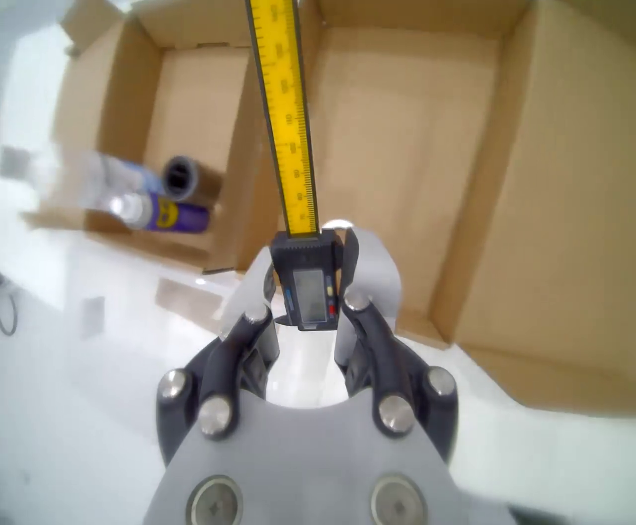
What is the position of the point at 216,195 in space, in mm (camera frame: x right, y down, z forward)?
(-114, -71, 287)

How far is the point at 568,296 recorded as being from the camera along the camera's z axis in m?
0.181

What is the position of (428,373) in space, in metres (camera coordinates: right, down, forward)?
(0.035, 0.036, 0.070)

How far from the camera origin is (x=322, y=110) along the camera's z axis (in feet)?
0.930

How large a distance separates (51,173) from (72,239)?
29.1 cm

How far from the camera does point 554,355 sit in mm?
181

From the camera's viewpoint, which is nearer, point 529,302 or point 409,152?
point 529,302

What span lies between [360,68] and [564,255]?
0.279 metres

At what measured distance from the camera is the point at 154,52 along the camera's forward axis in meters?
0.338

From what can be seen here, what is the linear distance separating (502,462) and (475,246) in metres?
0.252

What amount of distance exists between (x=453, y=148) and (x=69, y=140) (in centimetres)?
60.5

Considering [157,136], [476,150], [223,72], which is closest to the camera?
[476,150]

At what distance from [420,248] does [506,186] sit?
0.098 metres

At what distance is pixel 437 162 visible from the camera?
250mm

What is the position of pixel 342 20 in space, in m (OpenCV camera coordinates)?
(0.038, -0.271, 0.259)

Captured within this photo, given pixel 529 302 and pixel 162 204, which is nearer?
pixel 529 302

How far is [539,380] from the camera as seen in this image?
163 millimetres

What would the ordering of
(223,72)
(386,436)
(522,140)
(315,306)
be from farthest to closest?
(223,72)
(522,140)
(315,306)
(386,436)

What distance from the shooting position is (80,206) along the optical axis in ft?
0.831

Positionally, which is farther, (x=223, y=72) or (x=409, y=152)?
(x=223, y=72)

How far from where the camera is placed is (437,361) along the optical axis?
0.257 metres

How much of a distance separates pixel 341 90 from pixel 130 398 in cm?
58.5

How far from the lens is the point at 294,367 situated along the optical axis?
0.305 meters
